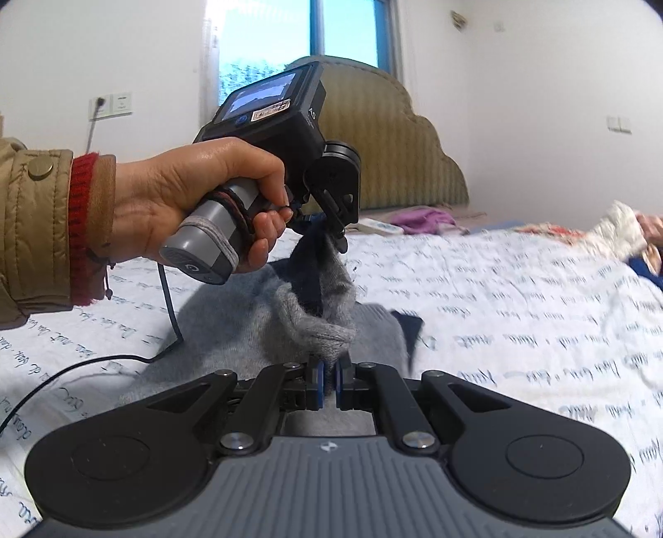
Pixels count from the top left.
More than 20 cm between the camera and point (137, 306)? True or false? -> true
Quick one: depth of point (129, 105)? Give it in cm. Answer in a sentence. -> The estimated depth of point (129, 105) from the camera is 83.5 cm.
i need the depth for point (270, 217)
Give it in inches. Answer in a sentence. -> Seen from the camera, point (270, 217) lies at a depth of 8.4 in.
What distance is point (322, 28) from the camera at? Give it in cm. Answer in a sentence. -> Seen from the camera, point (322, 28) lies at a depth of 120.3 cm.
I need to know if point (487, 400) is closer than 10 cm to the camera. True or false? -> true
